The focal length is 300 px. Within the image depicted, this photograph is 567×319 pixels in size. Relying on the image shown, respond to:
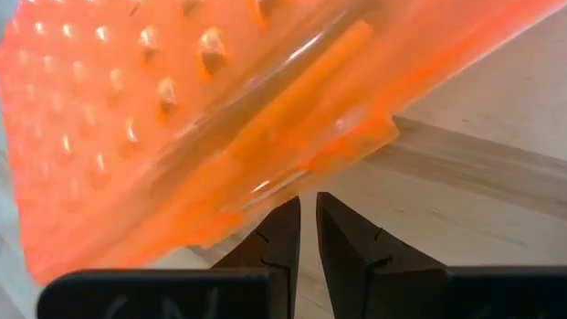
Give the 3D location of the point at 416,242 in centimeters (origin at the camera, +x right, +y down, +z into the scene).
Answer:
(4.8, 3.0, 10.7)

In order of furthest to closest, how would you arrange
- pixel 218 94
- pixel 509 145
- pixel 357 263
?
1. pixel 218 94
2. pixel 509 145
3. pixel 357 263

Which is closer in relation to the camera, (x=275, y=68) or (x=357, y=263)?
(x=357, y=263)

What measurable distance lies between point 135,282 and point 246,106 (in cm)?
10.7

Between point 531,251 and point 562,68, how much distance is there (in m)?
0.06

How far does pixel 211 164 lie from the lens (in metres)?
0.14

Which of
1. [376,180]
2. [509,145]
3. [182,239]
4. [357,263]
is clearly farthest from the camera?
[182,239]

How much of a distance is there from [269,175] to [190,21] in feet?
0.26

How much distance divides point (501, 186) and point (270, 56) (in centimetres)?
9.8

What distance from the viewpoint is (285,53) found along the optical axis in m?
0.13

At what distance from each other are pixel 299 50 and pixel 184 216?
9.9 cm

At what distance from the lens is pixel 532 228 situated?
0.296 feet

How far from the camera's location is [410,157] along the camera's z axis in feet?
0.35

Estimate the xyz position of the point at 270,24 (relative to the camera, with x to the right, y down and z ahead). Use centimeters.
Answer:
(-0.5, -5.7, 12.5)

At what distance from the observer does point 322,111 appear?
0.12m

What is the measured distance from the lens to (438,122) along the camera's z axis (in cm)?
10.3

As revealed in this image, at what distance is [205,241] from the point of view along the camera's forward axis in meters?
0.16

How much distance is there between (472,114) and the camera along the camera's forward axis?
0.321 feet

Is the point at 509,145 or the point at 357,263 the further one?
the point at 509,145

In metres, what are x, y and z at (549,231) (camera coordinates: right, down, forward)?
(0.080, 0.022, 0.088)

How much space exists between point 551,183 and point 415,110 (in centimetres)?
4.5

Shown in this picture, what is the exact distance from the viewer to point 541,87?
89 mm

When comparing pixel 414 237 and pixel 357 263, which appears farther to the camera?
pixel 414 237
